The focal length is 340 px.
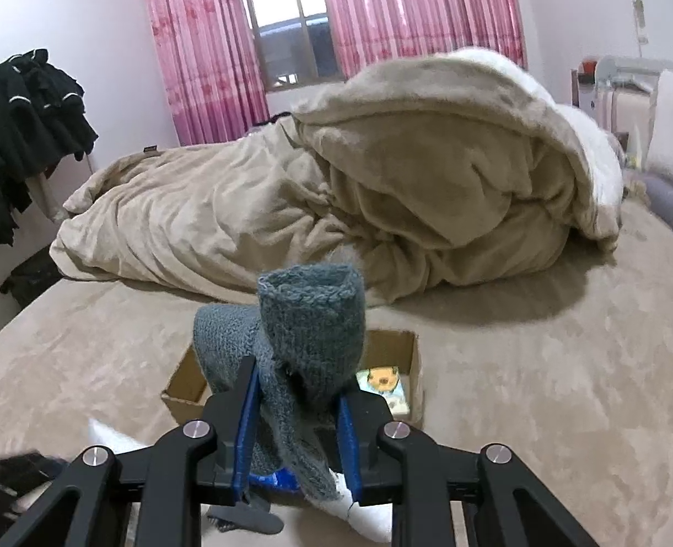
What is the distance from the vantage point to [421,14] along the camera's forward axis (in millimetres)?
2000

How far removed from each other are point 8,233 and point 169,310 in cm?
115.0

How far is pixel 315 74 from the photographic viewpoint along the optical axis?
2547 mm

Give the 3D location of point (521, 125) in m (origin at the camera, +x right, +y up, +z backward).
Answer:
(0.214, 0.164, -0.318)

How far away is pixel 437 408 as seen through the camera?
33.9 centimetres

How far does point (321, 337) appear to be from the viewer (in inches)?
3.69

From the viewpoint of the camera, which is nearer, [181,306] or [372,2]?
[181,306]

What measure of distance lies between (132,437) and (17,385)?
1.041ft

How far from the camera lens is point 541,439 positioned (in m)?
0.277

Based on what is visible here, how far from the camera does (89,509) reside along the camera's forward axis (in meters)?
0.041

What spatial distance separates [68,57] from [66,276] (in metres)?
1.974

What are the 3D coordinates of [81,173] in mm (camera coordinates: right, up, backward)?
(-1536, 630, -1581)

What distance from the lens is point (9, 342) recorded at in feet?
1.570

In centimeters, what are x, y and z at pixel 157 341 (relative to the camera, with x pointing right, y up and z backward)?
(-28.0, -10.8, -47.6)

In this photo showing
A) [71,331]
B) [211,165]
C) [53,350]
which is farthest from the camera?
[211,165]

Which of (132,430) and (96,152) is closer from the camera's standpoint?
(132,430)

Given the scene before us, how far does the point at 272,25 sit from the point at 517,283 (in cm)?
293.6

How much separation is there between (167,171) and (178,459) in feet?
2.762

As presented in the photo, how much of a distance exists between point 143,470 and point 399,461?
61mm

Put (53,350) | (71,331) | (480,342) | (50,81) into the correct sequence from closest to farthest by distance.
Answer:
(480,342) < (53,350) < (71,331) < (50,81)

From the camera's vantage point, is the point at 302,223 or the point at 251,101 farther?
the point at 251,101

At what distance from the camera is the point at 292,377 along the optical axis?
3.90 inches

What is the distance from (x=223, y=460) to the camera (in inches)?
2.65
